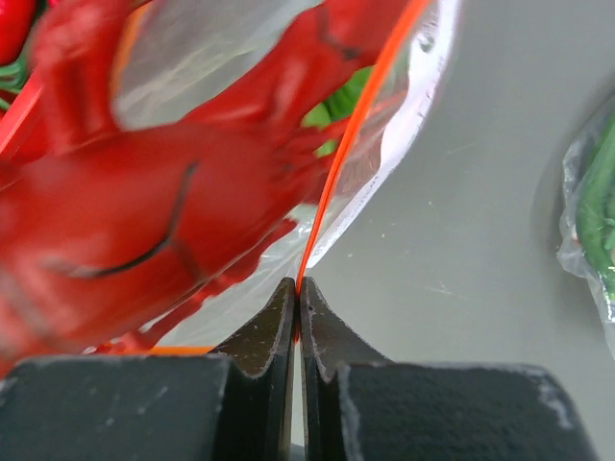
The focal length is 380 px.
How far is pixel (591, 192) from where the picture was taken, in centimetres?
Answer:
Roughly 27.1 centimetres from the viewpoint.
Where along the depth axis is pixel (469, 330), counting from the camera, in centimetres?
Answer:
About 32.4 centimetres.
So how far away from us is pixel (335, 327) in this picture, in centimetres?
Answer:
Somewhere near 9.9 centimetres.
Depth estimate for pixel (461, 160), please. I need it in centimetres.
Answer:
It's 30.6 centimetres away.
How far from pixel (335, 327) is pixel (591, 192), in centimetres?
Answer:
They're about 26.9 centimetres apart.
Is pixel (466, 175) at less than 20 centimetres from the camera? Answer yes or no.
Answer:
No
